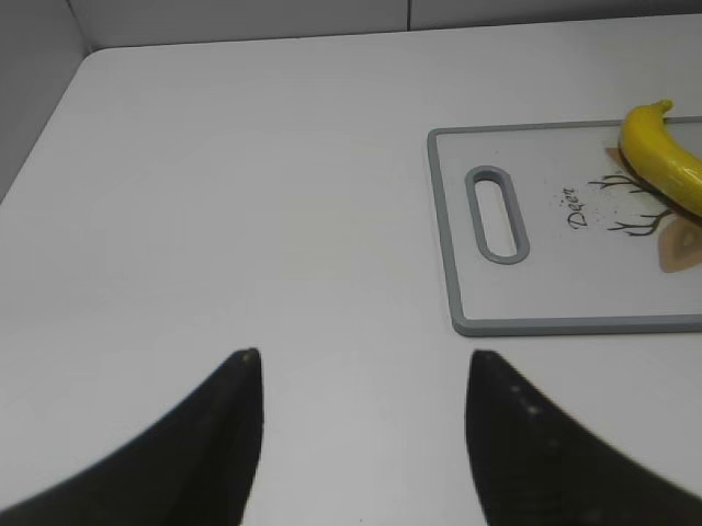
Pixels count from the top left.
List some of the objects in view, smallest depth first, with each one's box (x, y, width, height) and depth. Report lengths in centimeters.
white cutting board: [428, 122, 274, 213], 41.3 cm
yellow banana: [620, 100, 82, 116], 45.3 cm

